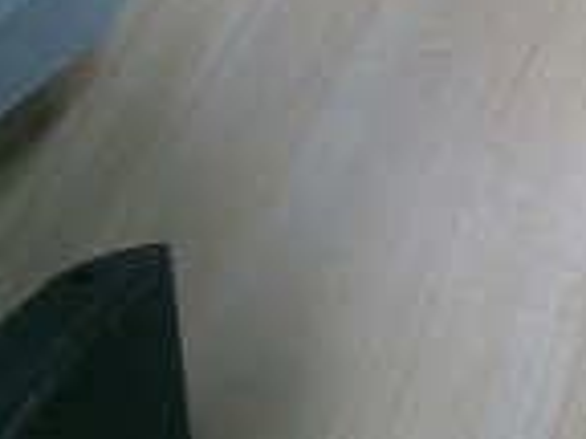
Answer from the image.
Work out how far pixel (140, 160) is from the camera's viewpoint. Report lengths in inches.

around 5.0 inches

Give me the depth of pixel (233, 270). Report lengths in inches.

around 4.6 inches

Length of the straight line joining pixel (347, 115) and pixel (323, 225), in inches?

around 0.7 inches

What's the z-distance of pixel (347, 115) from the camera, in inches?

around 5.0 inches

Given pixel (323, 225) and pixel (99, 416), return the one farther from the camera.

pixel (323, 225)

